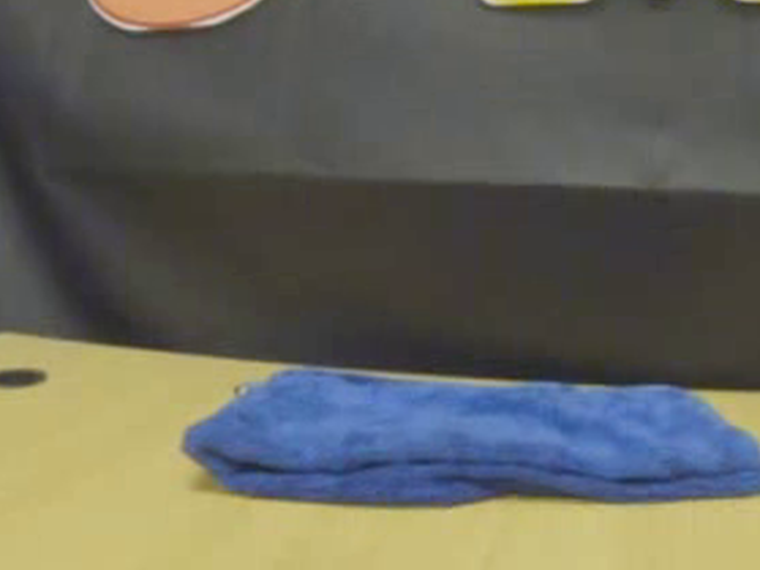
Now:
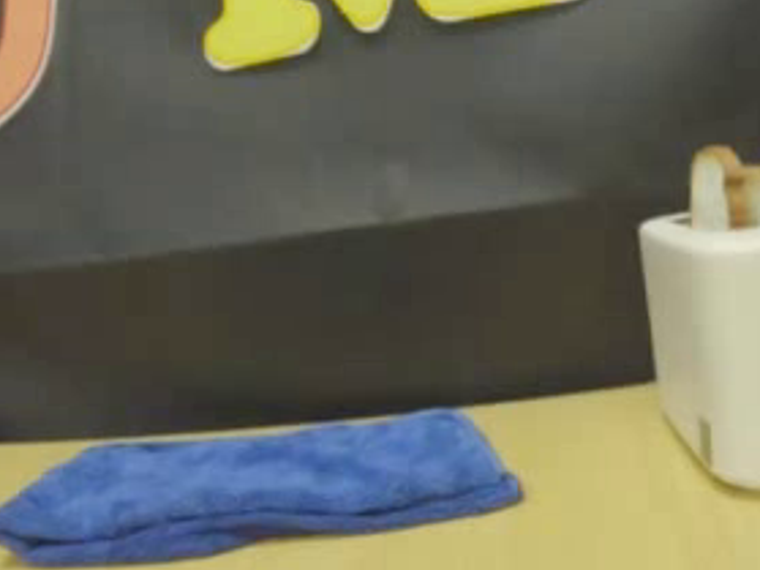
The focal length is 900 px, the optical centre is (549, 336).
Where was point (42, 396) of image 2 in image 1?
[212, 308]
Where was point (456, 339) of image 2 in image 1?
[677, 320]
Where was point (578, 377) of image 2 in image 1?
out of view
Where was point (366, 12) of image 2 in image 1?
out of view
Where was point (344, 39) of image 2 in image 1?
out of view
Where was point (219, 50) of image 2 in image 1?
out of view
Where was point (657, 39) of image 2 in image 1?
out of view
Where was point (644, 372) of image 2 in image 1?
out of view
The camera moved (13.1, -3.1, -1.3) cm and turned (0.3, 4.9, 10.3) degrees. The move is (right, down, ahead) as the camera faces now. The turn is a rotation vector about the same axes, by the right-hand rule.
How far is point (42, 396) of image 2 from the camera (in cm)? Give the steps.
In image 1: (212, 308)
Lens distortion: too large to triangulate
Estimated depth: about 87.3 cm
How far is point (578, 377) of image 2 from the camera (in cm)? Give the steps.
In image 1: out of view, so can't triangulate
Estimated depth: about 81.1 cm
